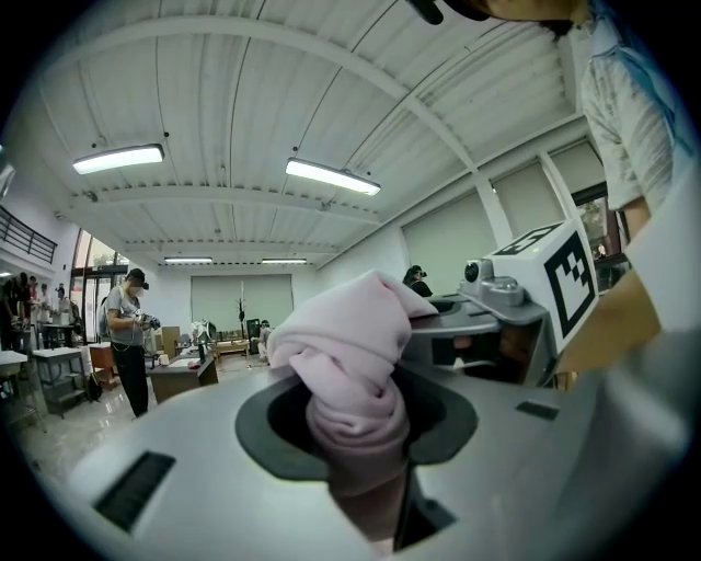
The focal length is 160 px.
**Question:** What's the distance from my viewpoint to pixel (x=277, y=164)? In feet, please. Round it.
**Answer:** It's roughly 5 feet from the lens.

